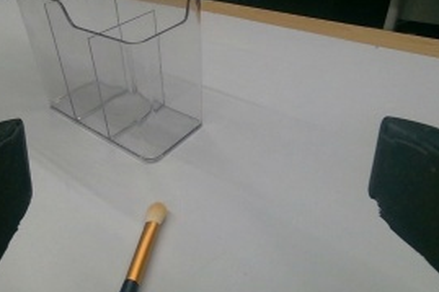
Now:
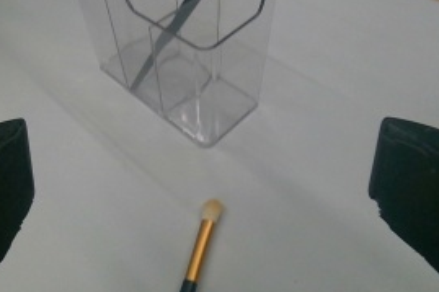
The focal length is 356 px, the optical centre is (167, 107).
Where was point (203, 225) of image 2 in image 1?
[146, 227]
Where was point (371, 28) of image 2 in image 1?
[301, 63]
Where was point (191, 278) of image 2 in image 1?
[132, 277]
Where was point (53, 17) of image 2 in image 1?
[8, 71]
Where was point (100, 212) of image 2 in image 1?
[37, 229]
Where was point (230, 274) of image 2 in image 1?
[176, 274]
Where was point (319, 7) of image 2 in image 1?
[254, 51]
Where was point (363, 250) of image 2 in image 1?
[311, 237]
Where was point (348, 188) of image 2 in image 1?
[292, 185]
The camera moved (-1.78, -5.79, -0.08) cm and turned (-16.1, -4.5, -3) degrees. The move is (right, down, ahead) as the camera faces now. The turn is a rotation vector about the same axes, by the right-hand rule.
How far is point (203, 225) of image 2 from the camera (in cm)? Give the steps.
Match in image 1: (146, 227)
Lens distortion: small
Corrected for the turn = (146, 227) rotated by (16.1, 4.5, 3) degrees = (171, 122)
Parallax in y = 122 - 225 = -103 px
Pixels from centre = 122 - 107 = 15 px
Depth = (focal length * move down - pixels from centre * move ahead) / parallax = (356 * (-5.79) - 15 * (-0.08)) / (-103) = (-2061.24 - (-1.2)) / (-103) = -2060.04 / (-103) = 20.0 cm
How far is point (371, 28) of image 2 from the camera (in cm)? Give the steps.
Match in image 1: (301, 63)
Lens distortion: small
Corrected for the turn = (301, 63) rotated by (16.1, 4.5, 3) degrees = (351, -40)
Parallax in y = -40 - 28 = -68 px
Pixels from centre = -40 - 107 = -147 px
Depth = (focal length * move down - pixels from centre * move ahead) / parallax = (356 * (-5.79) - (-147) * (-0.08)) / (-68) = (-2061.24 - 11.76) / (-68) = -2073 / (-68) = 30.5 cm
